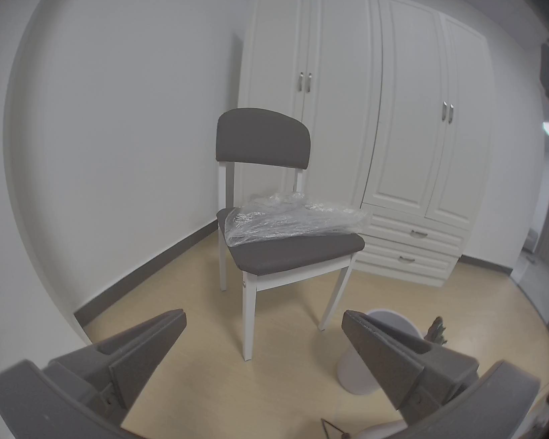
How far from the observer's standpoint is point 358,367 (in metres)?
0.359

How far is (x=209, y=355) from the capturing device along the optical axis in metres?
0.482

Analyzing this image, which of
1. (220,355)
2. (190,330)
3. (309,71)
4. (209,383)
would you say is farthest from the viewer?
(309,71)

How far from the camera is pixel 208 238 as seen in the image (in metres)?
1.255

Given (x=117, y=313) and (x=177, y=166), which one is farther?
(x=177, y=166)

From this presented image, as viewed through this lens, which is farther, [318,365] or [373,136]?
[373,136]

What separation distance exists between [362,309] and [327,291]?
8.05 inches

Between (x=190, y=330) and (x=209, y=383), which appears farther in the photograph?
(x=190, y=330)

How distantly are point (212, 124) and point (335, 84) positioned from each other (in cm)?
81.5

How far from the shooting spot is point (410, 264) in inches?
36.71

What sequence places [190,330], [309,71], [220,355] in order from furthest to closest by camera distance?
[309,71] → [190,330] → [220,355]

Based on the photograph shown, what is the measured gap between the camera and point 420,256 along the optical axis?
89.8 centimetres

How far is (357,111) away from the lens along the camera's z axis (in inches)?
30.45

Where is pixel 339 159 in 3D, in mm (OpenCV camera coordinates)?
(349, -326, 888)

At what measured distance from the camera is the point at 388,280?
0.980 meters

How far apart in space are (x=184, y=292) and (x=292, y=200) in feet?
2.205

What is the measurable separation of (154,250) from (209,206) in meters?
0.552

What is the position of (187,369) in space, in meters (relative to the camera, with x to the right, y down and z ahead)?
(-0.284, 0.500, 0.415)

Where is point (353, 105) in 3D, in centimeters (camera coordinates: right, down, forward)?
(41.6, -59.0, 76.9)

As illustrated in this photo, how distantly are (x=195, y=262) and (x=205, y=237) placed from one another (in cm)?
31.7

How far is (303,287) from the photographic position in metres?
0.886

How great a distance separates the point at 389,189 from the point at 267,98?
2.766 feet

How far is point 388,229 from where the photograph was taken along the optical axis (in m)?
0.915
